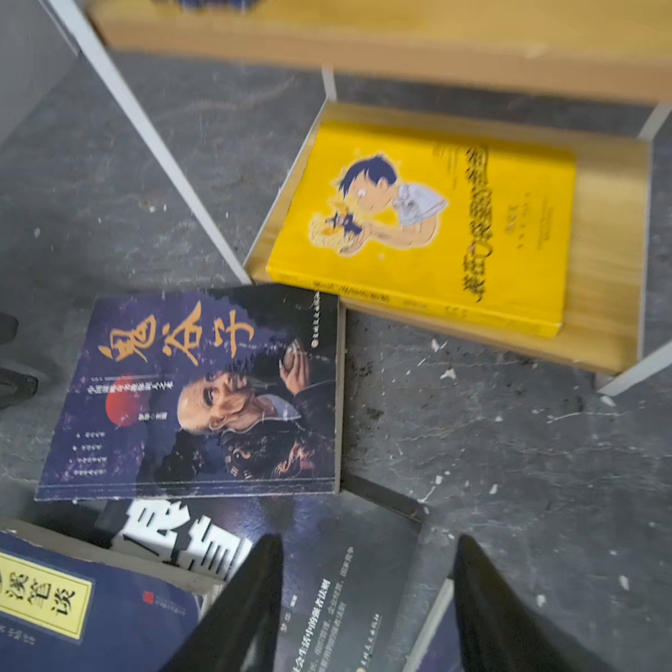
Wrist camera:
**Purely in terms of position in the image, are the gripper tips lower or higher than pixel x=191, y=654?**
higher

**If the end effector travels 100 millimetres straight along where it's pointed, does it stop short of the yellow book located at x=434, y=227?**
yes

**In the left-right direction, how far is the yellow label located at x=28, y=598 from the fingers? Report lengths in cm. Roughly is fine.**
left: 21 centimetres

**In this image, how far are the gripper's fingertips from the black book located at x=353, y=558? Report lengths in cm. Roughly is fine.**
16 centimetres

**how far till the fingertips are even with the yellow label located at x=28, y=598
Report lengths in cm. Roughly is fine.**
8 centimetres

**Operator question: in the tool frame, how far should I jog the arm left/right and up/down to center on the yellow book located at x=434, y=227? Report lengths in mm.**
right: 45 millimetres / up: 31 millimetres

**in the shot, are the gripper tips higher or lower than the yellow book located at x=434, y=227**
lower

